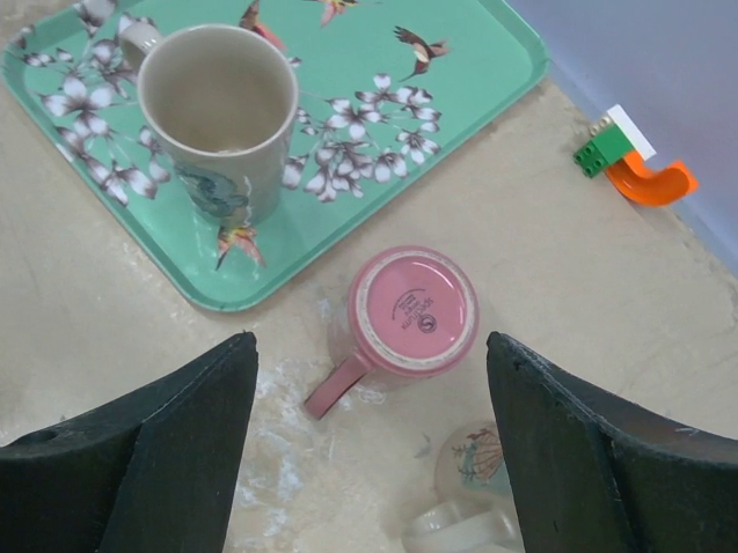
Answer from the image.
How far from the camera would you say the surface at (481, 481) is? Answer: It's 32.5 cm away.
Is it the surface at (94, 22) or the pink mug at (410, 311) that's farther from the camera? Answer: The surface at (94, 22), I'd say.
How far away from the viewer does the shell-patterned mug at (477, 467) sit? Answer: Maybe 33.6 cm.
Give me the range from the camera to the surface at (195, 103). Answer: Looks like 34.9 cm.
